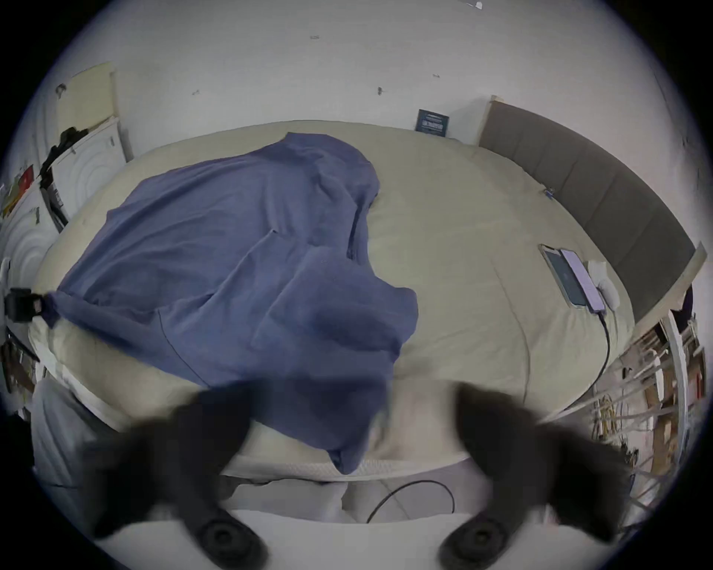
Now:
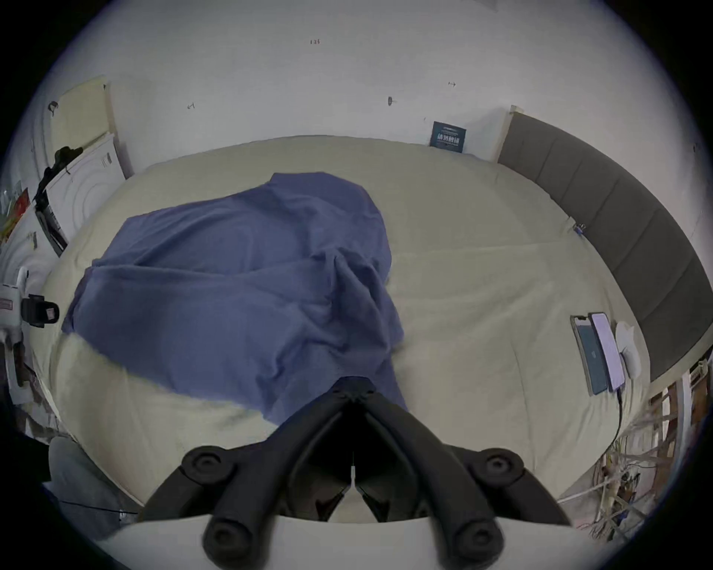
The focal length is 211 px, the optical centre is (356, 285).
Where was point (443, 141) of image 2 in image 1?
[427, 127]
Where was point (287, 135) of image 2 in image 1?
[284, 120]
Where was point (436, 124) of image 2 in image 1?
[421, 111]
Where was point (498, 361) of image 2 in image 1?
[473, 255]
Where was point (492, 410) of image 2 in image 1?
[474, 287]
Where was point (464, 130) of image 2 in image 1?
[447, 118]
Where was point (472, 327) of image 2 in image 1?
[448, 232]
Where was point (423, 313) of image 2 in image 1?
[408, 219]
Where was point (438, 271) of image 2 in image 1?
[418, 199]
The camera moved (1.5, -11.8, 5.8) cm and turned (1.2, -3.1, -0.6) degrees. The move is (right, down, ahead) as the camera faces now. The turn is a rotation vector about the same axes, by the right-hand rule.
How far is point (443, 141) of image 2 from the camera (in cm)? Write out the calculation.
In image 1: (427, 127)
Lens distortion: too large to triangulate
Estimated depth: about 81.7 cm
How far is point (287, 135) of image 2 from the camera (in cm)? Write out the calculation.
In image 1: (284, 120)
Lens distortion: too large to triangulate
Estimated depth: about 78.2 cm
